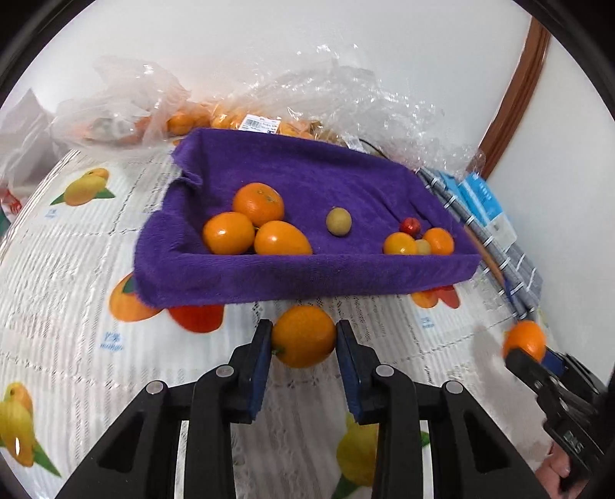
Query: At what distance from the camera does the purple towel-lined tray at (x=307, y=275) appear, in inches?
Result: 5.8 inches.
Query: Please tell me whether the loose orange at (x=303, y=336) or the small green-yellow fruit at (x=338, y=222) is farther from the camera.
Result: The small green-yellow fruit.
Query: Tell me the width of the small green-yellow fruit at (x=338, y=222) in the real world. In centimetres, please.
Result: 2.4 centimetres.
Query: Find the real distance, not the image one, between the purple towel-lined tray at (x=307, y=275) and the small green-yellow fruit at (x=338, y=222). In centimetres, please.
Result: 7.8 centimetres.
